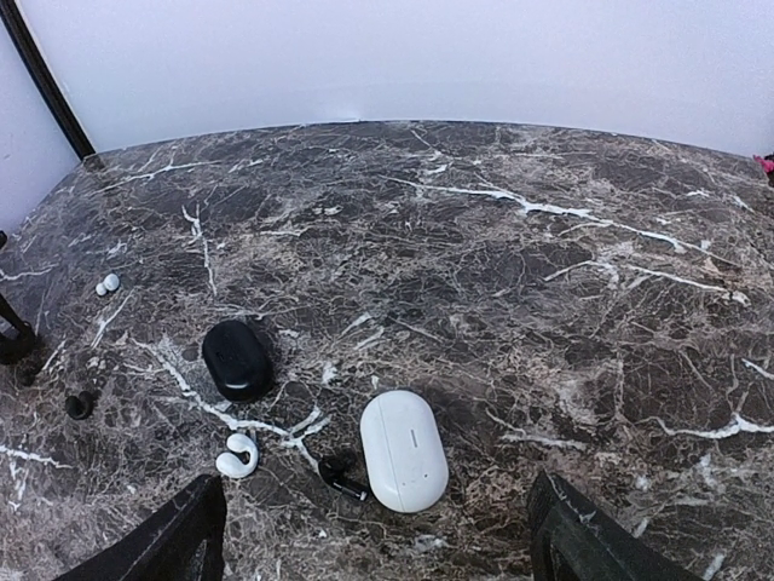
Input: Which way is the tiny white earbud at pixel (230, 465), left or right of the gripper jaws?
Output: Left.
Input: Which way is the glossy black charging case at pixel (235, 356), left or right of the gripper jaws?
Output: Left.
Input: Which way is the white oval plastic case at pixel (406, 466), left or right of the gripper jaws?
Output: Right.
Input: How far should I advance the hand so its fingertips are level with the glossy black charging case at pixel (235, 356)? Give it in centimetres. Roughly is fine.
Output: 15 cm.
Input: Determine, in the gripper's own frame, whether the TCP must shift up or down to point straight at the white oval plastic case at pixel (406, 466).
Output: Down.
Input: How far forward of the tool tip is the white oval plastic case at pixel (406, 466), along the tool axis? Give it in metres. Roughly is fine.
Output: 0.07 m.
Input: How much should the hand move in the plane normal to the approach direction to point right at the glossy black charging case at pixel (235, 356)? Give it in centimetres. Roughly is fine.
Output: 9 cm to the left and 6 cm down.
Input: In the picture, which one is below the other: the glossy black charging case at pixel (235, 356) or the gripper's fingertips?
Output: The gripper's fingertips.
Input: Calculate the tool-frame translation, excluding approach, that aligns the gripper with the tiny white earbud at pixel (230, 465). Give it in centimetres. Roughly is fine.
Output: 8 cm to the left and 9 cm down.
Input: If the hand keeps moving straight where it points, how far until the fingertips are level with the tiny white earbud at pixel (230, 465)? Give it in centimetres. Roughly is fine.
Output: 9 cm.
